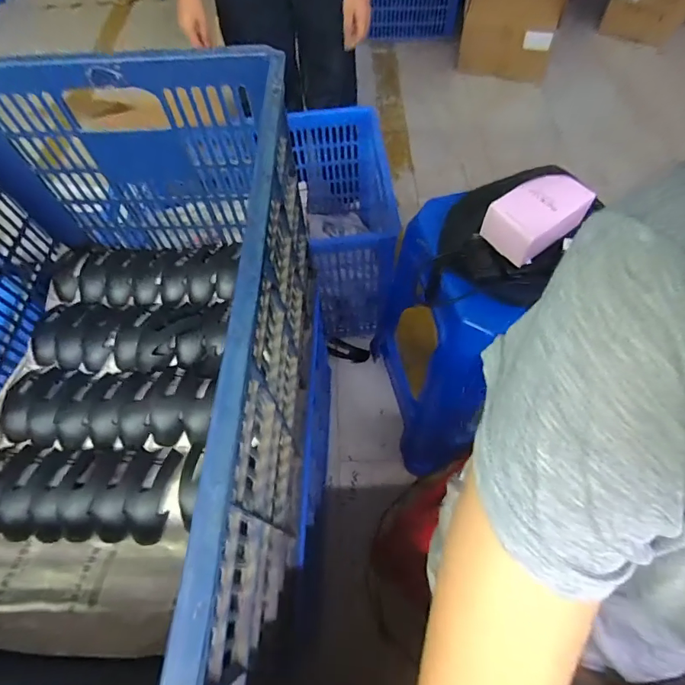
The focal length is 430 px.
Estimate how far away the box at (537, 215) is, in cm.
63.1
